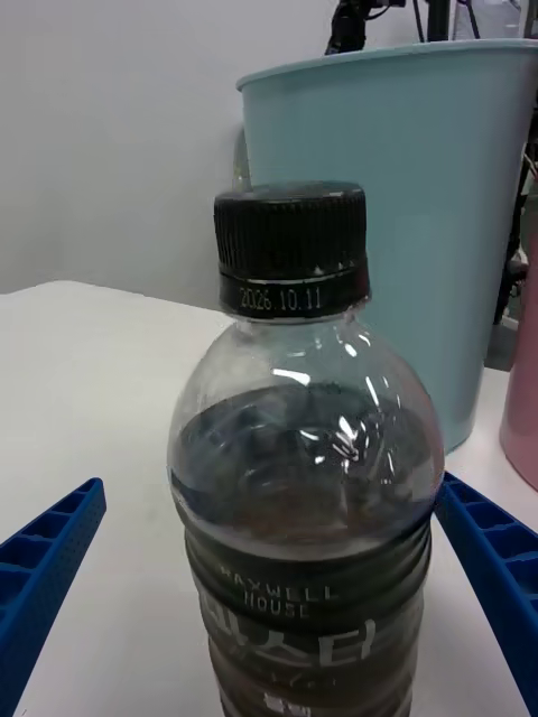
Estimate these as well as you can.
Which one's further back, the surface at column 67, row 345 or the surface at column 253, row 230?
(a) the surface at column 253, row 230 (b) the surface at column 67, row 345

(b) the surface at column 67, row 345

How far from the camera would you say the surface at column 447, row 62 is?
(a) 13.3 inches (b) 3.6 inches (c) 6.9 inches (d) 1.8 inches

(c) 6.9 inches

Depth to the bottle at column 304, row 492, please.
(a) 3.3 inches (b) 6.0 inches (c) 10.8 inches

(a) 3.3 inches

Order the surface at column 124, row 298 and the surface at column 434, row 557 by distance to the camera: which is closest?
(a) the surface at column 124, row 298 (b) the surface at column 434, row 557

(b) the surface at column 434, row 557

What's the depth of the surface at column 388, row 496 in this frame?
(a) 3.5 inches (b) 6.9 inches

(a) 3.5 inches

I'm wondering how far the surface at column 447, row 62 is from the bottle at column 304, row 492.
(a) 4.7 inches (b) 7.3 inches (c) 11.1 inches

(b) 7.3 inches

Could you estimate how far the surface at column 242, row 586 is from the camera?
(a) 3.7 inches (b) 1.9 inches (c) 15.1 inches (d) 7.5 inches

(a) 3.7 inches

